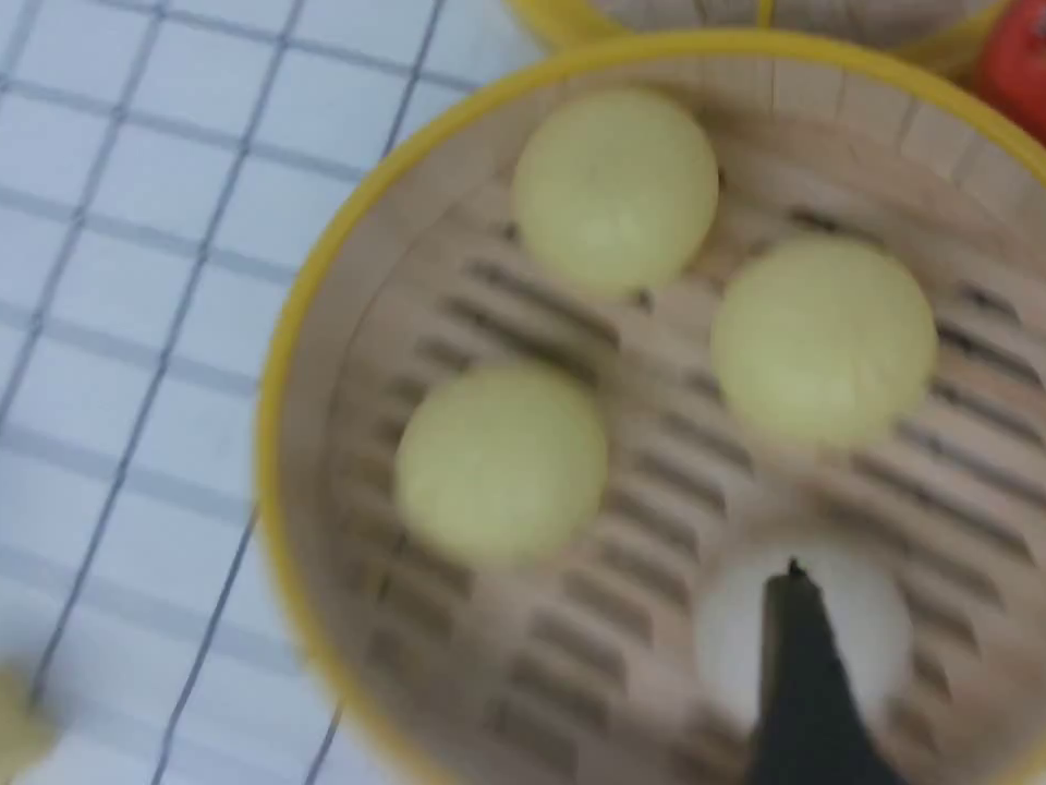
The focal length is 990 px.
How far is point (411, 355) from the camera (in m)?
0.29
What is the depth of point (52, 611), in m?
0.33
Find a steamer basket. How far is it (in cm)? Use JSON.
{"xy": [509, 674], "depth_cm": 27.4}
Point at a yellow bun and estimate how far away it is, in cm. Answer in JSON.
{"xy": [616, 183], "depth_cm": 25.7}
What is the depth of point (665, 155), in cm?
25.8
